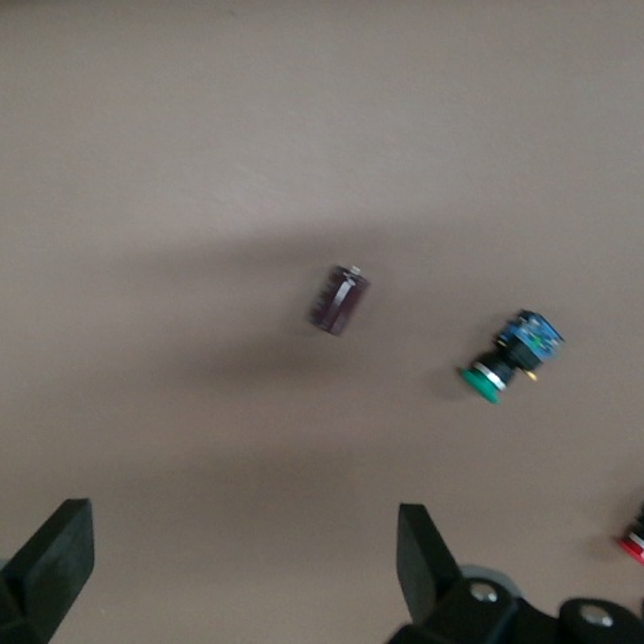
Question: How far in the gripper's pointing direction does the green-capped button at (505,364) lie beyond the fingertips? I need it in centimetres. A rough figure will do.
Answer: 26 cm more.

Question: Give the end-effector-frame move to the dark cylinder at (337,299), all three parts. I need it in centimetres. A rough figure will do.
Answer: Head 6 cm right, 5 cm up and 26 cm forward.

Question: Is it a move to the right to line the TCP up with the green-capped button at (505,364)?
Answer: Yep

